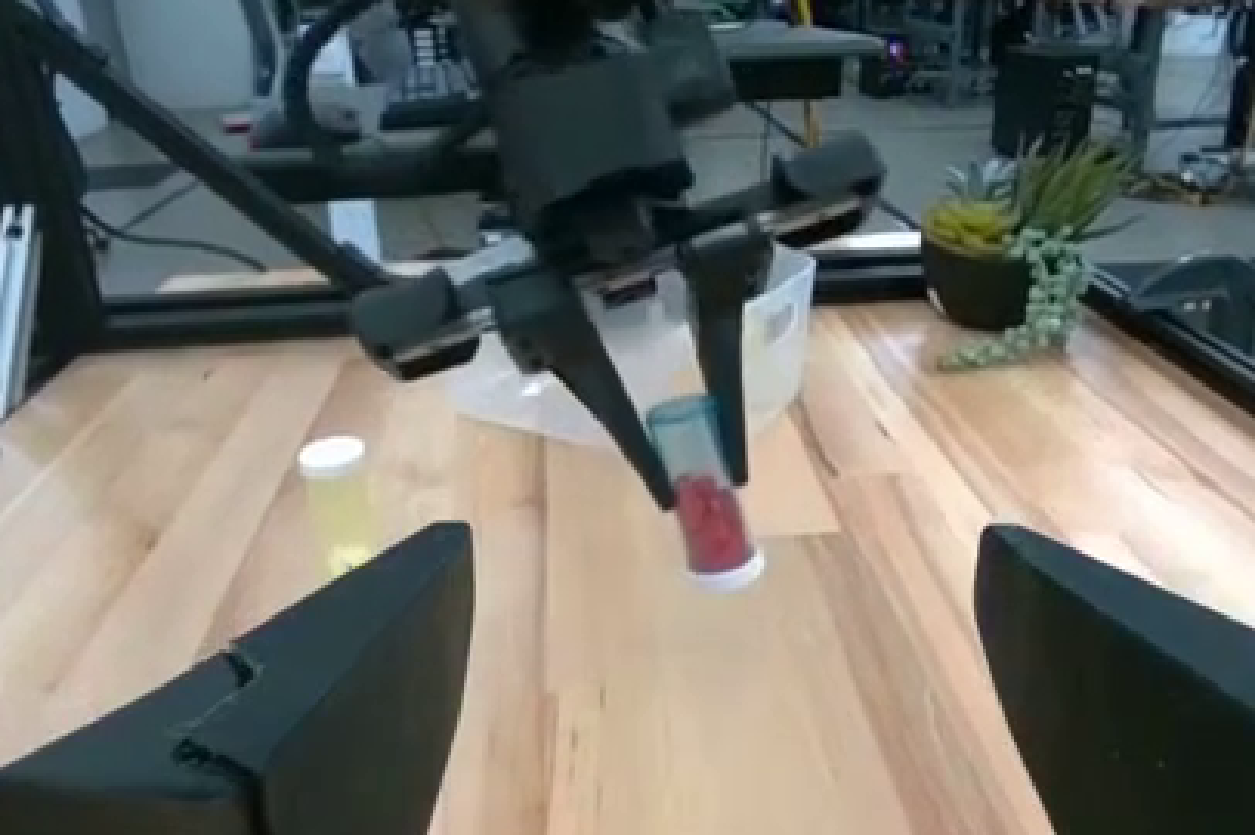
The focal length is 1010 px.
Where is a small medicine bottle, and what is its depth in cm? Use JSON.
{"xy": [727, 564], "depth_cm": 33.7}
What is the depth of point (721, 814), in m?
0.314
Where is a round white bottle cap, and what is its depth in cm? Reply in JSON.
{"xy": [329, 459], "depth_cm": 41.6}
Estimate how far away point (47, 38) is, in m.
0.632
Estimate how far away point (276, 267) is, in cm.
81.9
